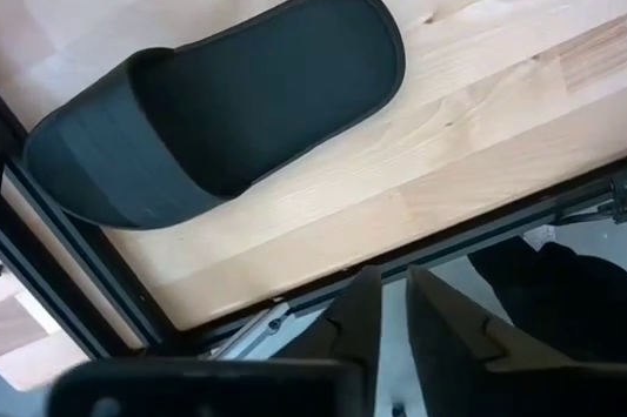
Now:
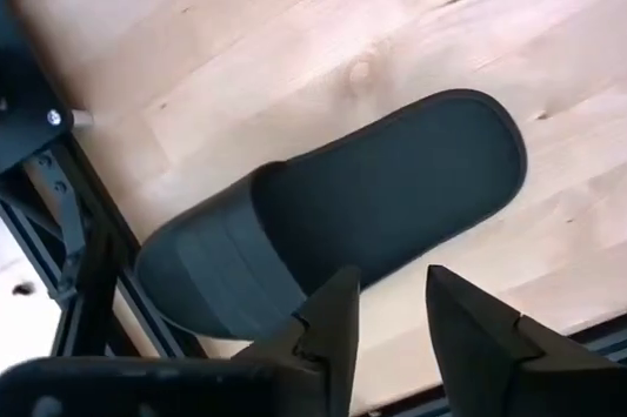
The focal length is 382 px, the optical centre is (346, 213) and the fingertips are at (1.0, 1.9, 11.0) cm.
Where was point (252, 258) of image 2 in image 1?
[141, 148]
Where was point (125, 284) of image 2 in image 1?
[14, 172]
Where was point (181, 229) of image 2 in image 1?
[65, 115]
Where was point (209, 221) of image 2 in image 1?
[94, 109]
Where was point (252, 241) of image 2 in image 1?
[138, 130]
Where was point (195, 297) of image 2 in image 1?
[89, 186]
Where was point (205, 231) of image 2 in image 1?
[88, 117]
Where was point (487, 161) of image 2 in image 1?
[367, 60]
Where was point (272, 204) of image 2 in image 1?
[159, 93]
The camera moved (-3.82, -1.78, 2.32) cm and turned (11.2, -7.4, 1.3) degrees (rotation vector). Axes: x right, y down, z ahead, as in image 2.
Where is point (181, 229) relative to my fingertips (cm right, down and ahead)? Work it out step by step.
In image 1: (65, 115)
Lens distortion: small
Corrected for the turn = (65, 115) rotated by (-11.2, 7.4, -1.3) degrees = (140, 201)
Parallax in x = 140 - 181 = -41 px
Pixels from centre = 140 - 346 = -206 px
Depth = (focal length * move right - pixels from centre * move ahead) / parallax = (382 * (-3.82) - (-206) * 2.32) / (-41) = (-1459.24 - (-477.92)) / (-41) = -981.32 / (-41) = 23.9 cm
Right of the camera = (x - centre x) * depth / focal length = (181 - 346) * 23.9 / 382 = -10.3 cm
Down from the camera = (y - centre y) * depth / focal length = (229 - 213) * 23.9 / 382 = 1.0 cm
From the fingertips = (right, down, depth) - fingertips = (-10.3, 1.0, 23.9) - (1.0, 1.9, 11.0) = (-11.3, -0.9, 12.9) cm
Between the fingers? no
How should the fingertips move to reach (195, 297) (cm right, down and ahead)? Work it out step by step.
In image 1: (89, 186)
Lens distortion: small
Corrected for the turn = (89, 186) rotated by (-11.2, 7.4, -1.3) degrees = (154, 265)
Parallax in x = 154 - 195 = -41 px
Pixels from centre = 154 - 346 = -192 px
Depth = (focal length * move right - pixels from centre * move ahead) / parallax = (382 * (-3.82) - (-192) * 2.32) / (-41) = (-1459.24 - (-445.44)) / (-41) = -1013.8 / (-41) = 24.7 cm
Right of the camera = (x - centre x) * depth / focal length = (195 - 346) * 24.7 / 382 = -9.8 cm
Down from the camera = (y - centre y) * depth / focal length = (297 - 213) * 24.7 / 382 = 5.4 cm
From the fingertips = (right, down, depth) - fingertips = (-9.8, 5.4, 24.7) - (1.0, 1.9, 11.0) = (-10.8, 3.5, 13.7) cm
Between the fingers? no
